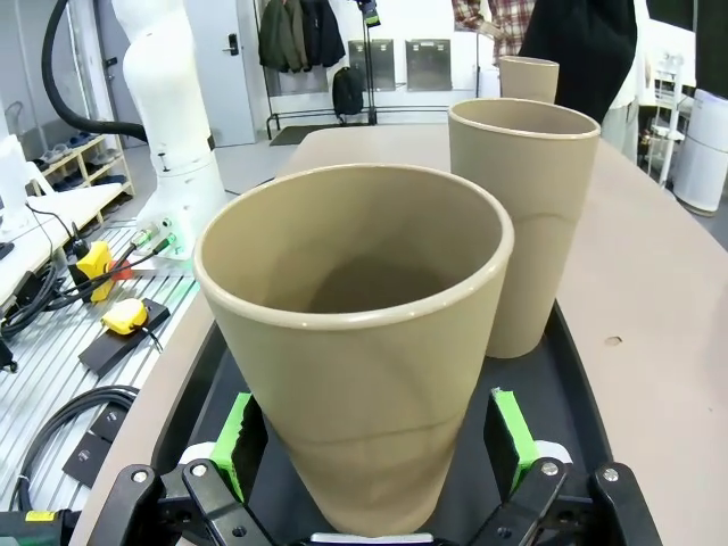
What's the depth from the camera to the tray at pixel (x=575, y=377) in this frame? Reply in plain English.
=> About 9.3 inches from the camera.
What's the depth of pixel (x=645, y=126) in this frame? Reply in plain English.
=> About 85.5 inches from the camera.
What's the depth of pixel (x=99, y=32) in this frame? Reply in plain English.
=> About 125.5 inches from the camera.
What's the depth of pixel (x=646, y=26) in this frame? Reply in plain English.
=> About 47.3 inches from the camera.
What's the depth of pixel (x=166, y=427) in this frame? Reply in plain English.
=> About 8.7 inches from the camera.
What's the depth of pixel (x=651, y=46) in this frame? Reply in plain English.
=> About 52.4 inches from the camera.
